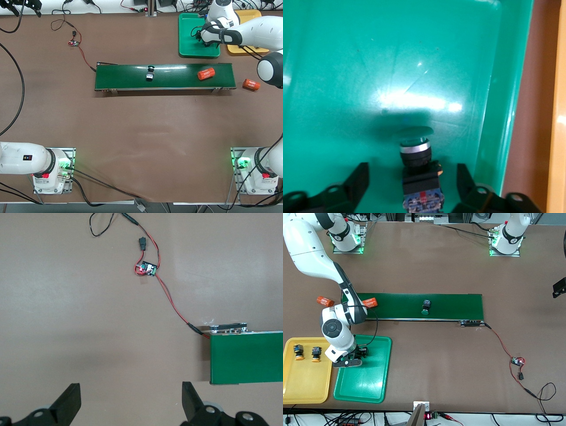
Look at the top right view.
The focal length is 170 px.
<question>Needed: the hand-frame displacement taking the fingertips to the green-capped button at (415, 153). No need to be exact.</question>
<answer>Right 2 mm / up 21 mm / back 12 mm</answer>
